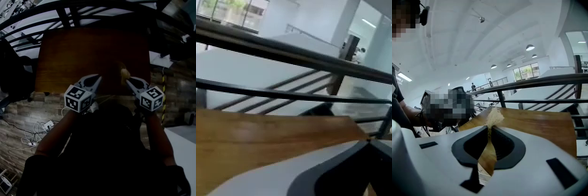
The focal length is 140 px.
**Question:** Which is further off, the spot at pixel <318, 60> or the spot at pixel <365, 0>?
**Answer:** The spot at pixel <365, 0>

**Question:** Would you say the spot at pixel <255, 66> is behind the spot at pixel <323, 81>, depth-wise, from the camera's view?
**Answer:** No

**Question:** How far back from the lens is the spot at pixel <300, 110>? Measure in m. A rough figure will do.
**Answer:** About 2.6 m

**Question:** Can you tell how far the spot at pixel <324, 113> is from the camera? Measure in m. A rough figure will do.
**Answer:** About 2.4 m

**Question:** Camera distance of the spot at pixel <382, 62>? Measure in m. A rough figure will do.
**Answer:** About 3.5 m

